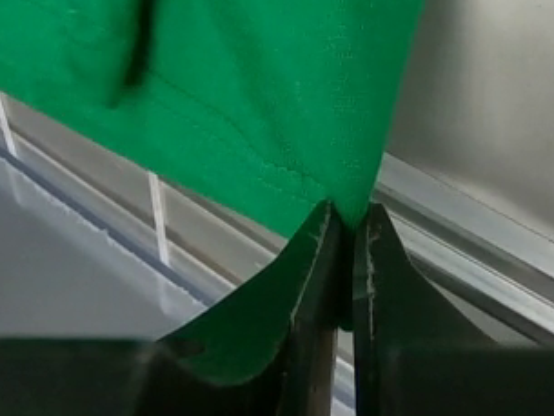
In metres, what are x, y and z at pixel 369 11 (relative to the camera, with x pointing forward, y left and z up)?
(0.140, -0.019, 0.039)

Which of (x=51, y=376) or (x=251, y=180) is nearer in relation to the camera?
(x=51, y=376)

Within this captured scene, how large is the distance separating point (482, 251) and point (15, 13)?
0.150 m

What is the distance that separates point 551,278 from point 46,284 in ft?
1.000

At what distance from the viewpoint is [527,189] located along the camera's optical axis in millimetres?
152

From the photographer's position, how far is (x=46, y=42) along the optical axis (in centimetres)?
21.0

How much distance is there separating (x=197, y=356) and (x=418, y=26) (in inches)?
3.93

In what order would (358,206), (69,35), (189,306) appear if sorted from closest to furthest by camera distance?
(358,206), (69,35), (189,306)

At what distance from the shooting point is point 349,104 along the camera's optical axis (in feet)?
0.483

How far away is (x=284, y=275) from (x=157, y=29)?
10.8 centimetres

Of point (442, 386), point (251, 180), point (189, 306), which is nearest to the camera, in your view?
point (442, 386)

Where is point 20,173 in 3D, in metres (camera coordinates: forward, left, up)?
(0.347, 0.117, 0.017)

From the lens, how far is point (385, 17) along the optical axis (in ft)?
0.457

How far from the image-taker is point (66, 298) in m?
0.397

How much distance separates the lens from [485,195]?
0.532 ft

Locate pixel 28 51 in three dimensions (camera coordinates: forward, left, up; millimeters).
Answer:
(216, 72, 46)

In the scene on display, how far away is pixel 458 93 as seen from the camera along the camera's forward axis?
15.2 centimetres

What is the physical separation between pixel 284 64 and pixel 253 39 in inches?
0.42

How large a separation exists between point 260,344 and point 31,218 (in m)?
0.309

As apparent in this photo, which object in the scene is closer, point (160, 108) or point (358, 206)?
point (358, 206)

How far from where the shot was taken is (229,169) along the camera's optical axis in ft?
0.614

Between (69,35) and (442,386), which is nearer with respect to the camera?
(442,386)

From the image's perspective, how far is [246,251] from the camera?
0.826ft
